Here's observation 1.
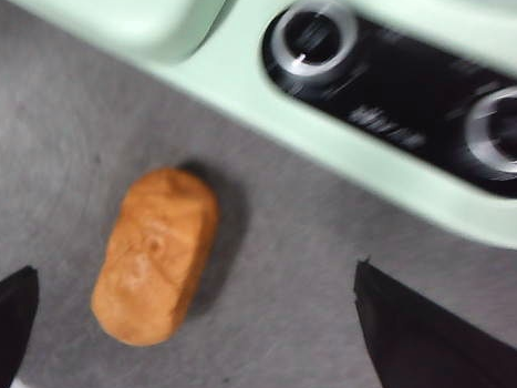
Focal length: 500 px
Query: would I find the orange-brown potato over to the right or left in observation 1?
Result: left
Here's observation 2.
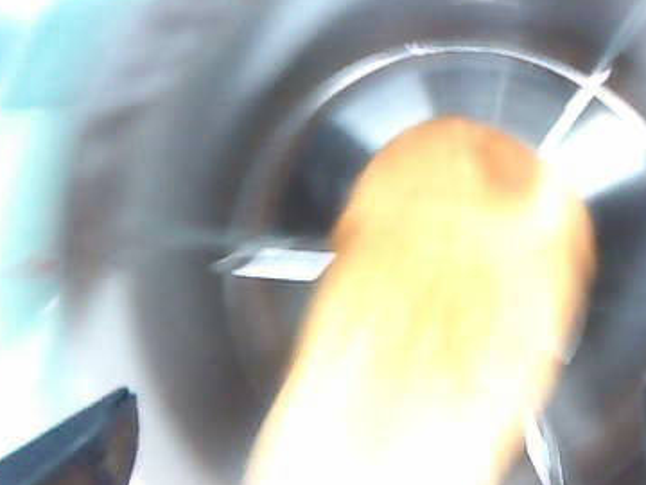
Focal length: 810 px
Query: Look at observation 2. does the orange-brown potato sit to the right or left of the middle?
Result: right
